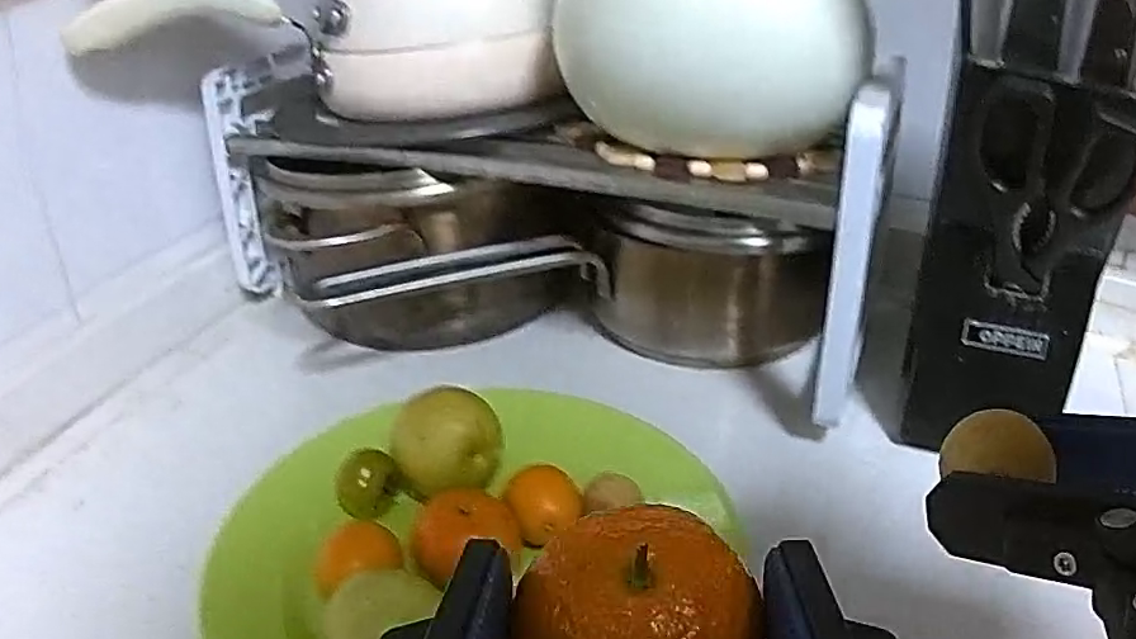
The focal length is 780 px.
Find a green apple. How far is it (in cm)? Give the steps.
Position in the image: (444, 430)
Opposite edges: (389, 449), (502, 431)
Size in the image = √((502 − 389)² + (449 − 431)²) = 114 px
Physical size ≈ 5.0 cm
Depth = focal length × physical size / size in the image = 780 × 5.0 / 114 = 34.2 cm
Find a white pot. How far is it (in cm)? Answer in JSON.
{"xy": [711, 12], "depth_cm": 30.0}
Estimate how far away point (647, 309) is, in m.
0.436
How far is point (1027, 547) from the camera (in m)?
0.131
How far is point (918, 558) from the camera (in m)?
0.321
